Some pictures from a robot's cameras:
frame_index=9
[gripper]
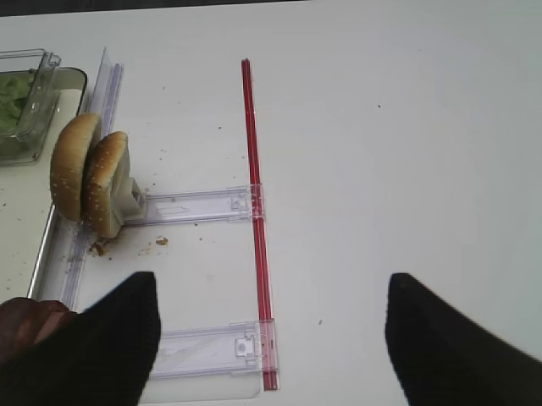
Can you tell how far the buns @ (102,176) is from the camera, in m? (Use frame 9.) Around 0.323 m
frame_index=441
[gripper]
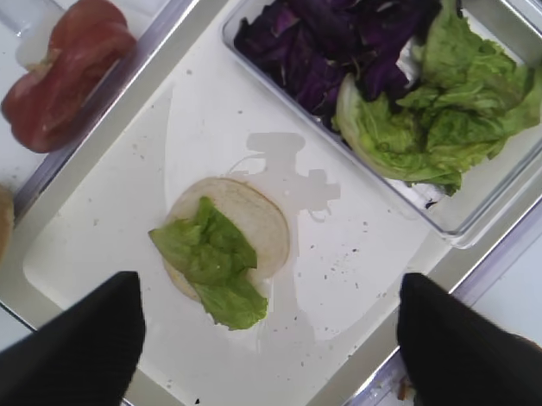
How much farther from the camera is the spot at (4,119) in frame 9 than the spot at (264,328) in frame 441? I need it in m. 0.126 m
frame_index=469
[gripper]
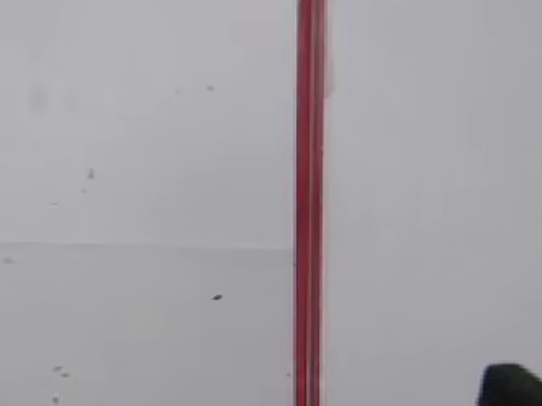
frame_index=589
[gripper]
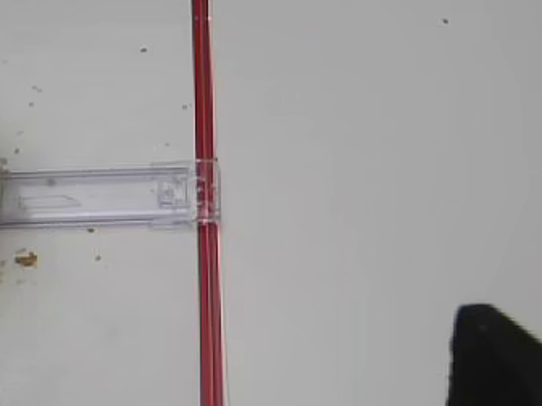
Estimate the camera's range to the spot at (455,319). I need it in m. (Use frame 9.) Around 0.090 m
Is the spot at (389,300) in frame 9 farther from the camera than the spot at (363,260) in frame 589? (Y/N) N
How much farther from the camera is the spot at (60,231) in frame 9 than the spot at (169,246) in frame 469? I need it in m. 0.082 m
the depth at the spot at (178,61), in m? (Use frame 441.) Around 0.293 m
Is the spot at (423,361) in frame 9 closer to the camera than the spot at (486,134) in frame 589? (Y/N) Y
